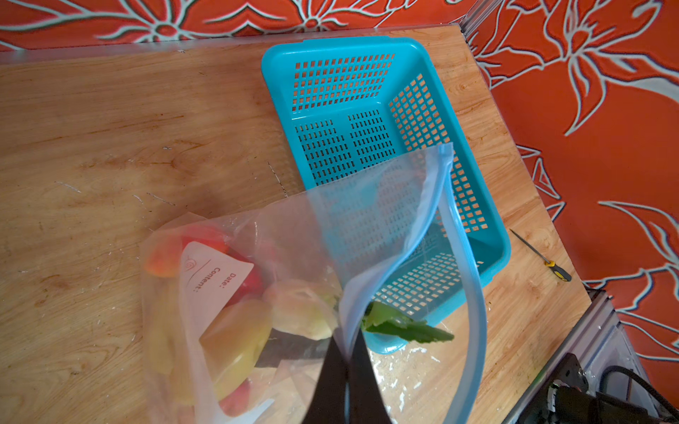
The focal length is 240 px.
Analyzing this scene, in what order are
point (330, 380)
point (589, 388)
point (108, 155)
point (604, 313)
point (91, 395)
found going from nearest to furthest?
point (330, 380) < point (91, 395) < point (108, 155) < point (589, 388) < point (604, 313)

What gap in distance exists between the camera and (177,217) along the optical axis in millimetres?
299

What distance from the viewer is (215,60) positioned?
1.185 ft

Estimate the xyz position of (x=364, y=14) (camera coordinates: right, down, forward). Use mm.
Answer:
(38, -354, 476)

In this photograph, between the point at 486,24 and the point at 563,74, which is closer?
the point at 563,74

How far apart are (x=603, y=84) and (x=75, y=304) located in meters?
0.906

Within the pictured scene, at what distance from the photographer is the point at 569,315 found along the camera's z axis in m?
0.517

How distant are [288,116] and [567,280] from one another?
2.190 ft

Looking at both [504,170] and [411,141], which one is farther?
[504,170]

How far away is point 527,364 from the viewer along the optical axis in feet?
1.467

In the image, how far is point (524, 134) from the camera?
631mm

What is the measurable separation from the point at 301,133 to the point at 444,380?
1.429 feet

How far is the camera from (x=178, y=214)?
0.985 feet

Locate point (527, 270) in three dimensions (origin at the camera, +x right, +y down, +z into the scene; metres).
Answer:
(0.384, 0.133, 0.501)

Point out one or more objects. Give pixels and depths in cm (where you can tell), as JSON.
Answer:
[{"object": "zip-top bag", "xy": [294, 239]}, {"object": "teal basket", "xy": [367, 46], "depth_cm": 33.5}]

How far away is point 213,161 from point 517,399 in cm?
62.8

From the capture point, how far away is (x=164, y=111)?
1.051ft

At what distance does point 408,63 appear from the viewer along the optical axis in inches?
15.27
